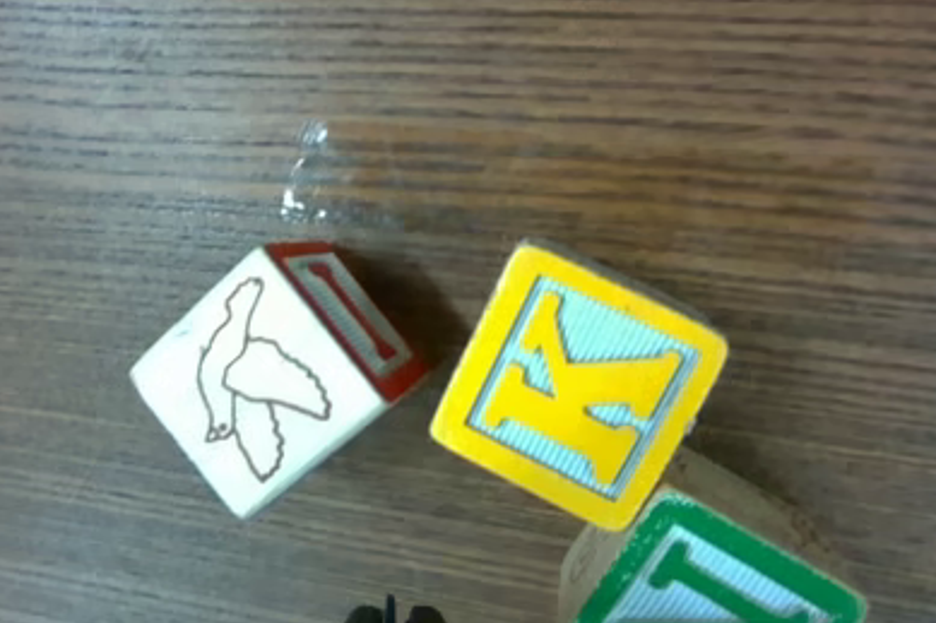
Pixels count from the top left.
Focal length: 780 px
Query: Which side of the yellow cube @ (588, 369), left or right in the image, would need padding to protect it from a sideways knock against the white cube @ (285, 362)?
Result: left
Query: If this photo were flipped horizontally, left to right, would the white cube @ (285, 362) be on the right or left side of the yellow cube @ (588, 369)?
Result: right
